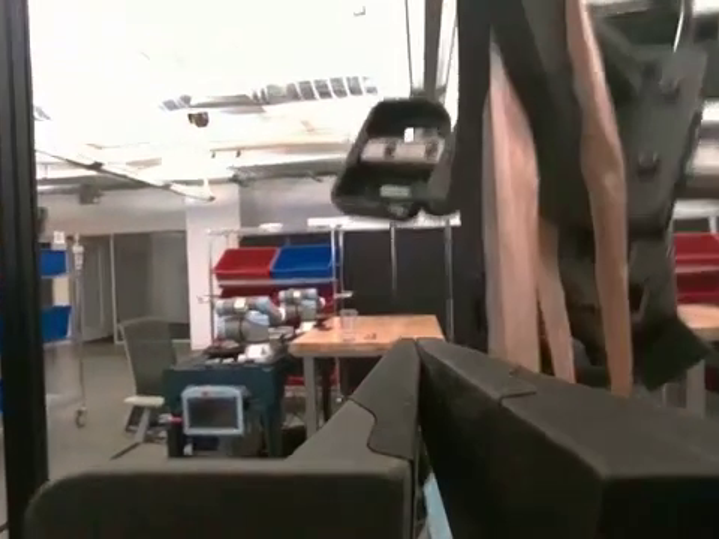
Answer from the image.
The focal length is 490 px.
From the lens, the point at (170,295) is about 5.20 m away.
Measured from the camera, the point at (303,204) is 5.29 m away.
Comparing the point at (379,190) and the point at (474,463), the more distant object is the point at (379,190).
